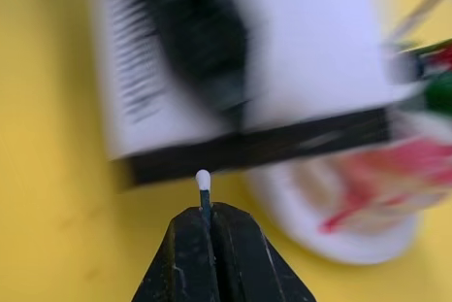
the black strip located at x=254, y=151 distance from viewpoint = 10.8 cm
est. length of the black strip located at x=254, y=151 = 8.2 cm
